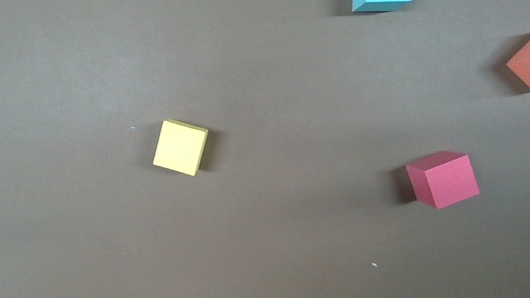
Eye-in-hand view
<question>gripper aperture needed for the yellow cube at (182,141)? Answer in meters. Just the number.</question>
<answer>0.060</answer>
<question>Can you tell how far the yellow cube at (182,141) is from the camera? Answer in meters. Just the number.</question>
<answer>0.532</answer>
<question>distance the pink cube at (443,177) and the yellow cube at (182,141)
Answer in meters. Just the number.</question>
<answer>0.359</answer>
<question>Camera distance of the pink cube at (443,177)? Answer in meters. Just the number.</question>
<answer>0.526</answer>
